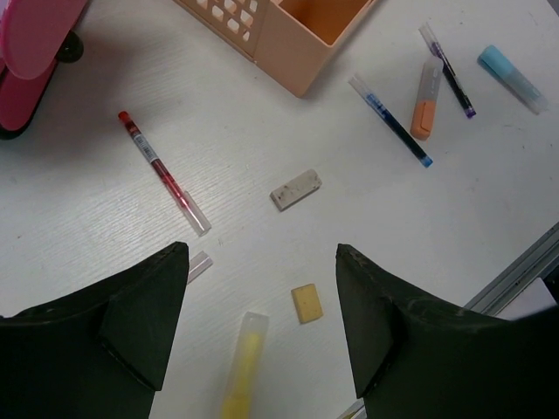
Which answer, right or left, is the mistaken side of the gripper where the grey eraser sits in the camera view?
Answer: left
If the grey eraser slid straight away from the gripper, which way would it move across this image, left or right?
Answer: right
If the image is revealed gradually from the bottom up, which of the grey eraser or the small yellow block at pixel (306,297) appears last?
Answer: the grey eraser
